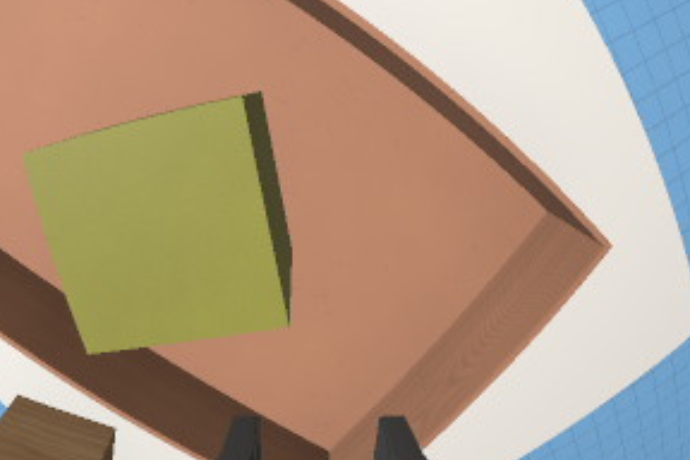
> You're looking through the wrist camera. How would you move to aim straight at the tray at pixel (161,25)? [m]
Left: 0.052 m / up: 0.125 m
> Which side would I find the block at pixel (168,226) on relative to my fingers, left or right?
Left
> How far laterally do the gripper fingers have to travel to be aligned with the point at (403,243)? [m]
Right: 0.032 m
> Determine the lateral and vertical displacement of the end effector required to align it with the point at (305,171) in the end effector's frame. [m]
Left: 0.004 m / up: 0.074 m
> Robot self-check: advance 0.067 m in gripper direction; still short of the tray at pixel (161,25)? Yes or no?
No
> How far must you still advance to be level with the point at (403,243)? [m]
Around 0.047 m
